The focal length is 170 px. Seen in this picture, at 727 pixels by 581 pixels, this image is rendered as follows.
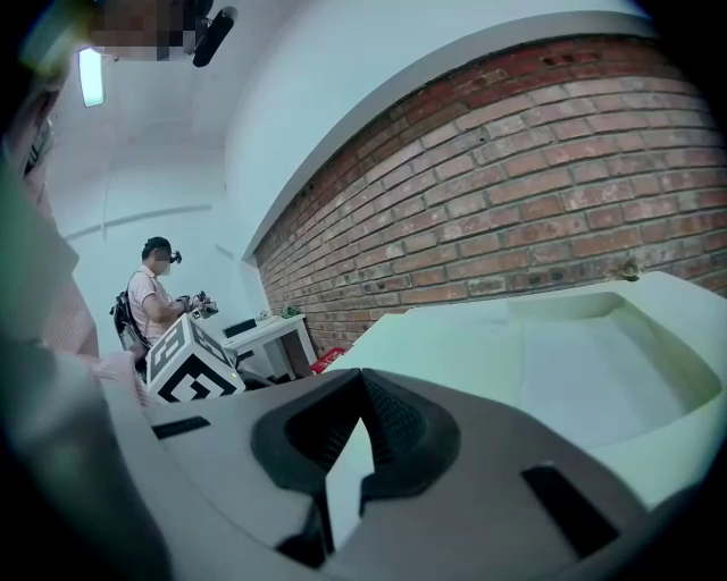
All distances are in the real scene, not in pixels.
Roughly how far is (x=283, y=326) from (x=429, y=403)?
3.657 feet

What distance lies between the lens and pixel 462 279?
0.469 metres

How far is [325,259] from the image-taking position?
2.830 feet

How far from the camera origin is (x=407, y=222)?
54.0 cm

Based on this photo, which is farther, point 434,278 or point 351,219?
point 351,219

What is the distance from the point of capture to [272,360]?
1.677m

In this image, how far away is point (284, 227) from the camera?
1.075 m

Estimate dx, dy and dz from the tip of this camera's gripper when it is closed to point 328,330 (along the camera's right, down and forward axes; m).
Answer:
(-0.203, 0.216, 0.899)

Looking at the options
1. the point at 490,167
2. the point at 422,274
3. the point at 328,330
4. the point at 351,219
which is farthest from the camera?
the point at 328,330

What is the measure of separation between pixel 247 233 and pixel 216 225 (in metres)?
0.726

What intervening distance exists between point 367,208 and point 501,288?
529 mm

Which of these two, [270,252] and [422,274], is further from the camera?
[270,252]

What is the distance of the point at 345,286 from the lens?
80.8cm

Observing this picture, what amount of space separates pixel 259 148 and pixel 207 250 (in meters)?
1.245

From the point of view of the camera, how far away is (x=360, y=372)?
0.103 m

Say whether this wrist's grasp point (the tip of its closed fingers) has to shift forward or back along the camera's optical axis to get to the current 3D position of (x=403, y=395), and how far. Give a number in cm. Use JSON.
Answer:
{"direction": "back", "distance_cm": 3.0}

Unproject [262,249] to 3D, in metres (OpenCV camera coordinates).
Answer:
(-0.933, -0.346, 1.440)

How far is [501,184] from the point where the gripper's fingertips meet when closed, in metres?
0.535

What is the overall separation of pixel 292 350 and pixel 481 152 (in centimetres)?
192.4

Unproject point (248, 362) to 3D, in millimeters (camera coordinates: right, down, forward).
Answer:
(-1223, 810, 1531)

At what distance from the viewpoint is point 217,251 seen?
1.473m

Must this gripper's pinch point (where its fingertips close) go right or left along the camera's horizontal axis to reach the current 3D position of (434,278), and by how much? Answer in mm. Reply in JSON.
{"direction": "right", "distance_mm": 234}

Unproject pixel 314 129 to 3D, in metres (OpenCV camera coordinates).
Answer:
(-0.189, -0.596, 0.504)

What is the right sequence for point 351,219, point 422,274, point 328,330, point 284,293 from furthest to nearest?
point 284,293, point 328,330, point 351,219, point 422,274

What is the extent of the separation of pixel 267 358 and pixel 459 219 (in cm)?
205.0

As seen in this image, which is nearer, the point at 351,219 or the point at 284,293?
the point at 351,219

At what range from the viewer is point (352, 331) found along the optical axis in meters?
0.858
